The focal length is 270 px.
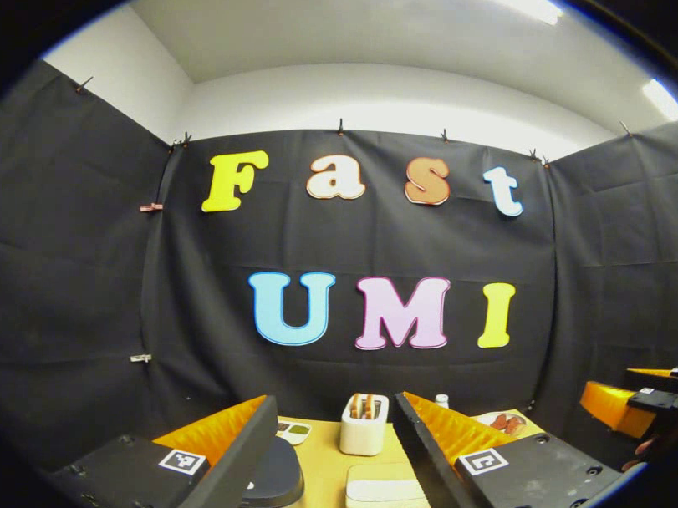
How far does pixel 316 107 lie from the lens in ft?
3.915

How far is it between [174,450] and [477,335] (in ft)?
3.693

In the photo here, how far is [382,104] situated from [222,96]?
946 millimetres

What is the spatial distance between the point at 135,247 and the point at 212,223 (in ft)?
1.265

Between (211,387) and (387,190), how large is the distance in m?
1.221

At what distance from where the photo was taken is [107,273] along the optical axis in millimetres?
746

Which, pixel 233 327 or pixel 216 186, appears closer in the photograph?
pixel 233 327

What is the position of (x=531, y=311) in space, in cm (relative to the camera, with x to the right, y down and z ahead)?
(85.9, 26.8, 94.3)

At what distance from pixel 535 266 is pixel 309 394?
3.814 feet

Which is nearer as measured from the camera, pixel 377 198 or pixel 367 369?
pixel 367 369

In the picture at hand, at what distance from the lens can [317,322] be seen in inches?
38.87

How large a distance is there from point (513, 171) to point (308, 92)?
1.151 metres

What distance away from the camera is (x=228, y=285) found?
101.8cm

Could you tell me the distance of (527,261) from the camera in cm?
97.5

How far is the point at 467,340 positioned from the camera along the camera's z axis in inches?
37.00

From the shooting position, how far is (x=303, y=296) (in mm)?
1009

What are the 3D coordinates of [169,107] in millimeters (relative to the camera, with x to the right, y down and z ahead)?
(-1007, -1038, 1142)

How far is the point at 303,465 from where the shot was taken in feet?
1.738

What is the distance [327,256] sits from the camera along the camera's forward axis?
40.80 inches

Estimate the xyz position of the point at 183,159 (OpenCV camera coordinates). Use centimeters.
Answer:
(-79.7, -57.7, 114.2)

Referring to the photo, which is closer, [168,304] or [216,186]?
[168,304]
